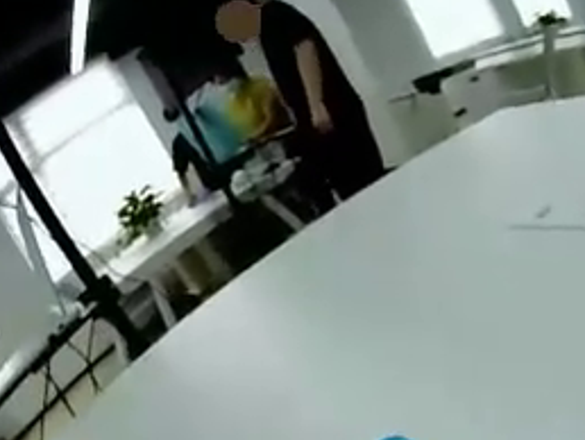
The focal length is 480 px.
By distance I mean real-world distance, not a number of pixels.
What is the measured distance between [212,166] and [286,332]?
4.843 feet

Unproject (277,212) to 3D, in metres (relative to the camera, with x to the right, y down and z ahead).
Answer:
(-0.074, -0.041, 2.400)

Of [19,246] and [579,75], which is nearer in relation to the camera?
[579,75]

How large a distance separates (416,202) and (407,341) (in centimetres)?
35.0

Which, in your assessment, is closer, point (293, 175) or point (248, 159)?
point (248, 159)

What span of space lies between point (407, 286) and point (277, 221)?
210.7cm

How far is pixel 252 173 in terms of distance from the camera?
2.384 m

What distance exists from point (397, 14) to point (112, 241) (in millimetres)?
3194

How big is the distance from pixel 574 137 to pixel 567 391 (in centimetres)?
53.5

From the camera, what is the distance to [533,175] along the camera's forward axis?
1.790ft

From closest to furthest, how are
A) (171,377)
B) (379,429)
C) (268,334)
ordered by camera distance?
(379,429)
(268,334)
(171,377)

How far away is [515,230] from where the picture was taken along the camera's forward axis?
43.0 centimetres

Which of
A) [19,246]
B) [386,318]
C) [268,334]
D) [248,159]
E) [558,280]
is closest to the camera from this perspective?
[558,280]

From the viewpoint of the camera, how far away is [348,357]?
370 mm

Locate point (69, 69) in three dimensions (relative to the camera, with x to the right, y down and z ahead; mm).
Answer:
(-2137, -1540, 4058)

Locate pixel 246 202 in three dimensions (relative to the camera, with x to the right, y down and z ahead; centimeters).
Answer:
(-20.9, -8.1, 215.5)

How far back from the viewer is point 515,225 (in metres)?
0.438

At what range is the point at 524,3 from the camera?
5.414m

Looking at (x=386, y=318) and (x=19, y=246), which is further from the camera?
(x=19, y=246)

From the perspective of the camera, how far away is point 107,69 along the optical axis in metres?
4.222

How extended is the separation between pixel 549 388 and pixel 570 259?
0.485ft

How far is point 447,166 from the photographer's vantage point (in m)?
0.774

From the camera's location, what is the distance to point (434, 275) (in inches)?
16.77
